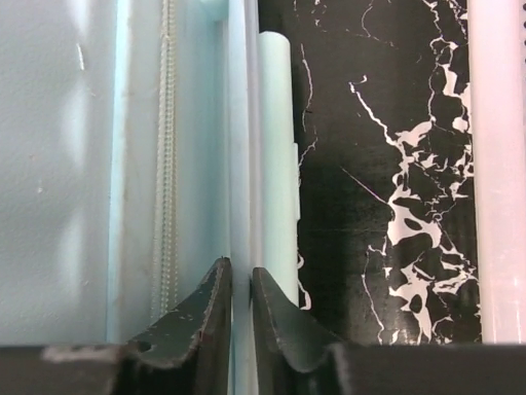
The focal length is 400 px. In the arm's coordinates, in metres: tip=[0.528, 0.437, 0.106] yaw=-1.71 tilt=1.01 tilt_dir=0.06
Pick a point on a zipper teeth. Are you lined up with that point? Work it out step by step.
Zipper teeth: at (164, 277)
Spot straight below the gripper: (238, 277)
Error right in the image ~ -0.014 m
Error up in the image ~ 0.001 m
Image right, in the arm's axes = (cos(yaw), sin(yaw)) = (cos(-1.71), sin(-1.71)) = (-0.139, -0.990)
Image up, in the arm's axes = (-sin(yaw), cos(yaw)) = (0.990, -0.139)
Move = error right * image right + error up * image up = -0.014 * (-0.139, -0.990) + 0.001 * (0.990, -0.139) = (0.003, 0.014) m
Target = tip + move = (0.528, 0.437) + (0.003, 0.014) = (0.531, 0.451) m
Distance to move = sqrt(0.003**2 + 0.014**2) = 0.014 m
Lined up (within 0.02 m)? 0.014 < 0.02, so yes
